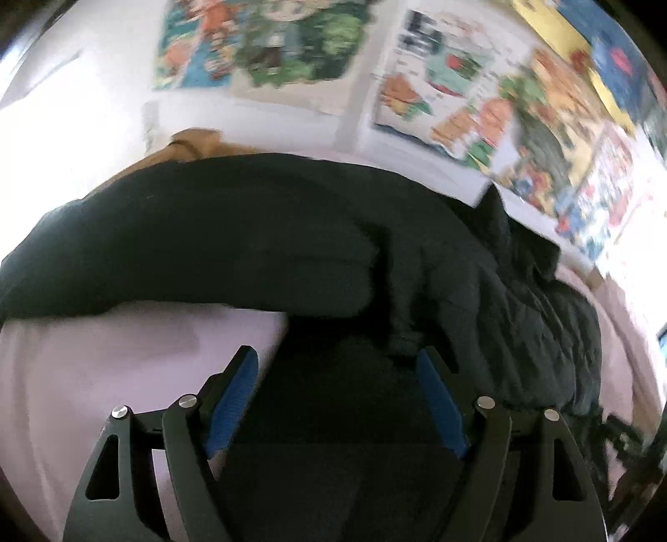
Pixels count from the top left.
The surface at (269, 354) is how far from the camera?
171mm
the depth at the surface at (401, 106)?
377mm
I want to know how far the surface at (208, 94) is from the camera.
389mm
What is the distance between the camera and the surface at (348, 244)?
191mm
Please give distance of the surface at (208, 94) from the surface at (401, 106).
396mm
